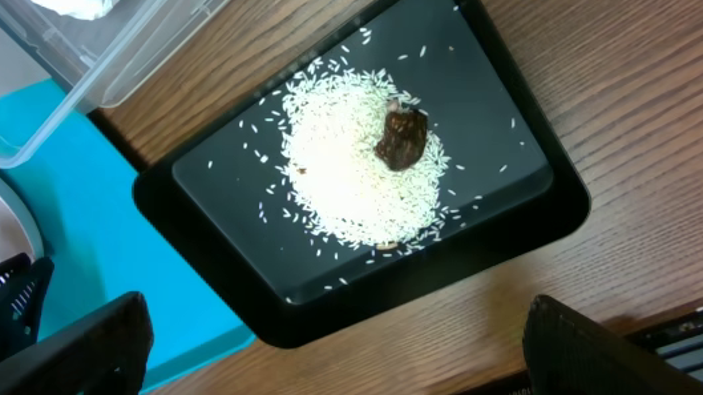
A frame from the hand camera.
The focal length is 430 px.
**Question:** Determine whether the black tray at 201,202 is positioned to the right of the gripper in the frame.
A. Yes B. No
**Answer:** B

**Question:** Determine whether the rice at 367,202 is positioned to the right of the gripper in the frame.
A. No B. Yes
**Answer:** B

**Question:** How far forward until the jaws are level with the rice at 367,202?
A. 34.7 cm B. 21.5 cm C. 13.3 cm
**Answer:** B

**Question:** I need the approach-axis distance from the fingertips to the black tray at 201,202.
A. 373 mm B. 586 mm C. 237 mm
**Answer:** C

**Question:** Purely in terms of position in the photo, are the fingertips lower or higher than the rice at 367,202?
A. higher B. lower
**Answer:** B

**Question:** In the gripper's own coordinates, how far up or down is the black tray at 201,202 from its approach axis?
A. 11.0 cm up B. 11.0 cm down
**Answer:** B

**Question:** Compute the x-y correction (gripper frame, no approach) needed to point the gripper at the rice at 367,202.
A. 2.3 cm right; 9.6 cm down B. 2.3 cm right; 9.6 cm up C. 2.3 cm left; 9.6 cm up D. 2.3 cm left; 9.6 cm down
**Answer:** A

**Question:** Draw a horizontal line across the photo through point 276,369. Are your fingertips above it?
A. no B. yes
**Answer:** B

